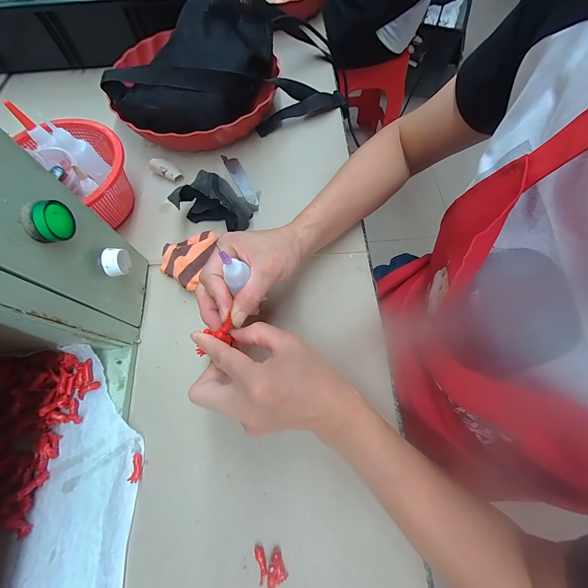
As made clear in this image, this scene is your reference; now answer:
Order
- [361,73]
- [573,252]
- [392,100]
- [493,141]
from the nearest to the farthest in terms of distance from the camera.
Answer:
[573,252]
[493,141]
[361,73]
[392,100]

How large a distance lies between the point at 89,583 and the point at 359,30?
1145 millimetres

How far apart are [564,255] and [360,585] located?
296 millimetres

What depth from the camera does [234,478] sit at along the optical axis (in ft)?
0.840

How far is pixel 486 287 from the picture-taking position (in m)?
0.204

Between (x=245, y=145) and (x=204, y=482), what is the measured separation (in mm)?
422

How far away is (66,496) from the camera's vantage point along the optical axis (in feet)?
0.782

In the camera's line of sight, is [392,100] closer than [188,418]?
No

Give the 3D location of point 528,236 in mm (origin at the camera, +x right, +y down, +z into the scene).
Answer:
(163, -40, 192)

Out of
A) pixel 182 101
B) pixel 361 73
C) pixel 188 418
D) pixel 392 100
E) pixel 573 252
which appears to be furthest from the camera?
pixel 392 100

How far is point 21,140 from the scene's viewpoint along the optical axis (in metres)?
0.328

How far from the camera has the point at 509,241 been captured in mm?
201

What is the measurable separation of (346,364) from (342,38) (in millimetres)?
906

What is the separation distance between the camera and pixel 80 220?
0.758 feet

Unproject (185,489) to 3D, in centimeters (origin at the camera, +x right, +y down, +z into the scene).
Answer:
(-10.0, 18.1, 25.5)

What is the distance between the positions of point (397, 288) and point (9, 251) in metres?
0.326

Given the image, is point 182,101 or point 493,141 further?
point 182,101

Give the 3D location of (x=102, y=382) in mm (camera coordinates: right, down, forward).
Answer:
(-190, 87, 272)

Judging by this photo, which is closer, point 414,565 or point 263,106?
point 414,565

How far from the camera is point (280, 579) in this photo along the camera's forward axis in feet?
0.735

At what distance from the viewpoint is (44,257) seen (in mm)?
196

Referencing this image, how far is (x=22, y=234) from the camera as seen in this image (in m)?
0.181

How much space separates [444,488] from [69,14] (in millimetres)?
741
